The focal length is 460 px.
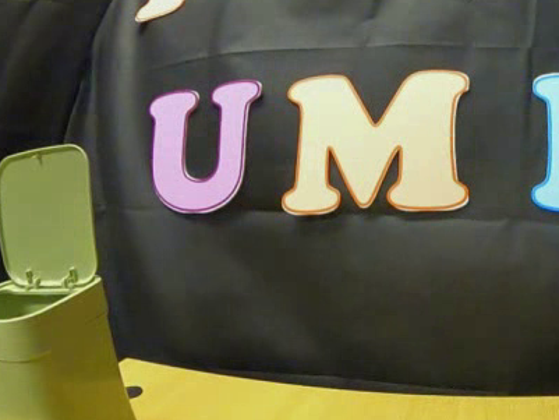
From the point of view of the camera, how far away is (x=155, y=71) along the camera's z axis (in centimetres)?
116.1

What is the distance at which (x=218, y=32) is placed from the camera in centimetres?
110.2

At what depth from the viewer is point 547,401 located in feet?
1.934

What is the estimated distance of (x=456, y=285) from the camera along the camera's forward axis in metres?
0.788

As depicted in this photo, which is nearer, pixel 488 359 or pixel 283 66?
pixel 488 359

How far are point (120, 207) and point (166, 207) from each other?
17.1cm

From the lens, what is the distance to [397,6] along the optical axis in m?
0.909

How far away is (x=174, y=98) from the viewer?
1122 millimetres

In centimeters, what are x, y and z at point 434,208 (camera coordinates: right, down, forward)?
(28.6, -0.6, 82.0)

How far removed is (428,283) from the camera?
0.813 m

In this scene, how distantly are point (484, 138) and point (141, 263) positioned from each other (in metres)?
0.860

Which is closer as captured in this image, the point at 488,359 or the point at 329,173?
the point at 488,359

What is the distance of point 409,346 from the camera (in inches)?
32.53

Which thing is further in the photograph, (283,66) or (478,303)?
(283,66)

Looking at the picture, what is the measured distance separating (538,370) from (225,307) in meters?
0.690

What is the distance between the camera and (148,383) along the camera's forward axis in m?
0.900

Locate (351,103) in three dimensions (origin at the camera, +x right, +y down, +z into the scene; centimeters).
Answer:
(13.1, -24.4, 91.9)

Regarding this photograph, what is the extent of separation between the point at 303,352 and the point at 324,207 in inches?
13.39

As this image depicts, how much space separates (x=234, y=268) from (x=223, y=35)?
636 millimetres

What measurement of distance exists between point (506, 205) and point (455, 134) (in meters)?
0.184

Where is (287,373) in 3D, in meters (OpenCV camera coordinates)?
(0.001, 0.387, 0.950)
